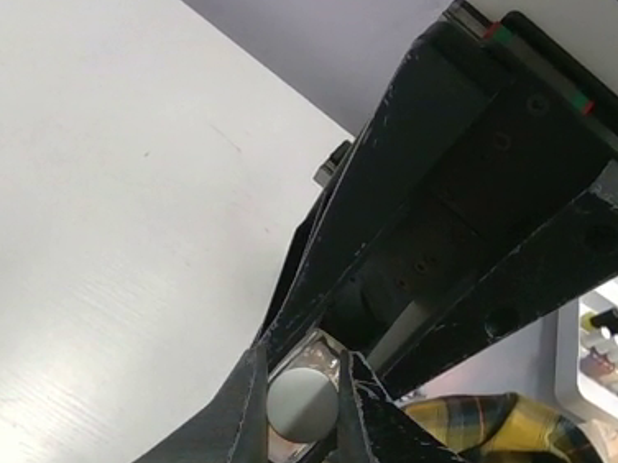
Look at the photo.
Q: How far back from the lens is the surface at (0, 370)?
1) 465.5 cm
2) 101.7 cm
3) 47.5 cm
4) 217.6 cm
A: 3
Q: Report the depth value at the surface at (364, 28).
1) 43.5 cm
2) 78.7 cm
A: 2
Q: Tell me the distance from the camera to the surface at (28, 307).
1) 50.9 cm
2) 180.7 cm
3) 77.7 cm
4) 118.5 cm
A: 1
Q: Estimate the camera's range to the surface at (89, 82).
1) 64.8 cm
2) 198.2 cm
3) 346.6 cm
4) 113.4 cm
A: 1
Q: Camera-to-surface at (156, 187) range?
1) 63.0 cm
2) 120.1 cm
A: 1
